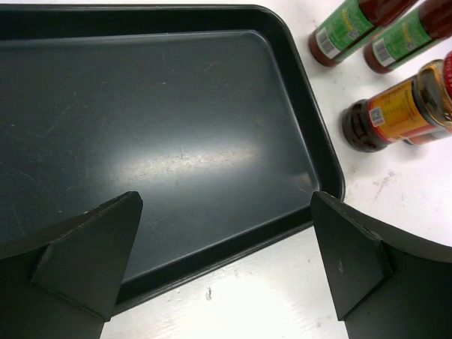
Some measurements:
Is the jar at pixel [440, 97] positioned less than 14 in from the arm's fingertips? Yes
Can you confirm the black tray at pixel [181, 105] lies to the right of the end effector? No
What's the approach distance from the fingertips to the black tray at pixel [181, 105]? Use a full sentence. Moving straight along its axis, the tool tip reaches the level of the black tray at pixel [181, 105] after 14.0 cm.
